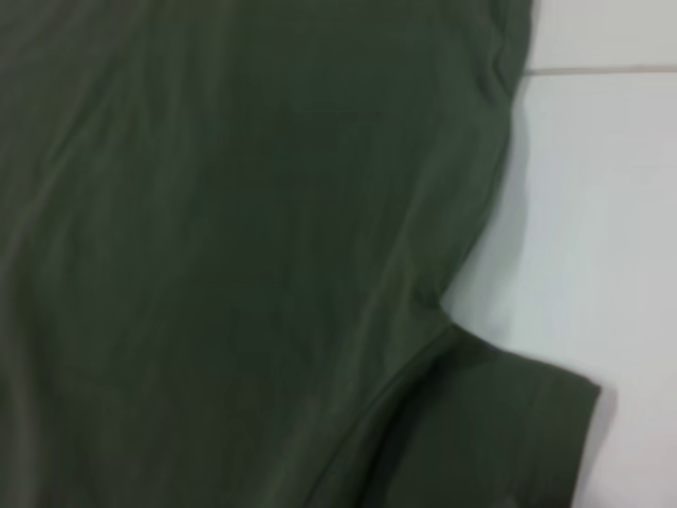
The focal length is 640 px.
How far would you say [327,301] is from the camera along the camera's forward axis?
27.8cm

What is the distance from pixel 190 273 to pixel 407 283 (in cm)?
10.7

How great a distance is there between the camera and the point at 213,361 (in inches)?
11.04

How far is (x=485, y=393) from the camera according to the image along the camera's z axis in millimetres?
240

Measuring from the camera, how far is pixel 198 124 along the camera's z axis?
0.355 meters

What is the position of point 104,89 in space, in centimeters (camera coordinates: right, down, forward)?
(-14.7, -10.1, 39.4)

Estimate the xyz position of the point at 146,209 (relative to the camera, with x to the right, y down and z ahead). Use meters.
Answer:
(-0.103, -0.024, 0.335)

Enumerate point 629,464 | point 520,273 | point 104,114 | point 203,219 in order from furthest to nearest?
point 104,114 > point 203,219 > point 520,273 > point 629,464

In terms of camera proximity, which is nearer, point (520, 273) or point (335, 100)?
point (520, 273)

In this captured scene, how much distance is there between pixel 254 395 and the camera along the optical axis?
266mm

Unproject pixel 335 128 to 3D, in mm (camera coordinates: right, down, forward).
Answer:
(-5, -65, 325)

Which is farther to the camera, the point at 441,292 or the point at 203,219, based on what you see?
the point at 203,219

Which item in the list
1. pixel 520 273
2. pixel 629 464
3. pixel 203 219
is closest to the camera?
pixel 629 464

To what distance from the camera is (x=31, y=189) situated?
36.8cm

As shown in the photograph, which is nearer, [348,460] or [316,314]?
[348,460]

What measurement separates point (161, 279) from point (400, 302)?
12.2cm

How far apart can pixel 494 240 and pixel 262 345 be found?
0.109 m

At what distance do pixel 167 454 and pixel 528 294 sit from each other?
16.0 centimetres

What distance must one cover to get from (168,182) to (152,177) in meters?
0.012

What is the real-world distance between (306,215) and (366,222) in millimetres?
31

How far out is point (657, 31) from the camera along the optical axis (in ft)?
0.993

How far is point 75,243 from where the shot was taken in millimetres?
337

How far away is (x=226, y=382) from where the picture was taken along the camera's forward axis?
0.897 ft
